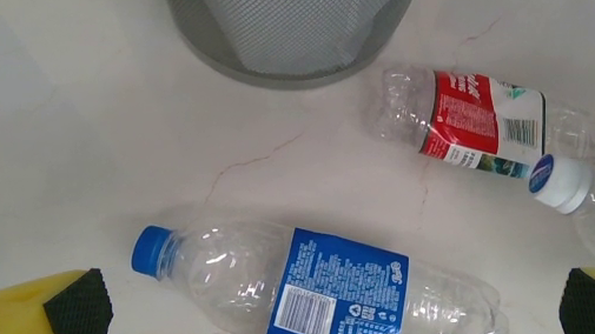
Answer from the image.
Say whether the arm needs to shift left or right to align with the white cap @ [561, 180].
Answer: right
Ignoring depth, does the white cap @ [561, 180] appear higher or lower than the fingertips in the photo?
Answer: higher
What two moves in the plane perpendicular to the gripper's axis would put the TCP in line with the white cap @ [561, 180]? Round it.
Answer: right 13 centimeters, then down 7 centimeters
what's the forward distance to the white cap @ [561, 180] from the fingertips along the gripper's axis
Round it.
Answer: 15 centimeters
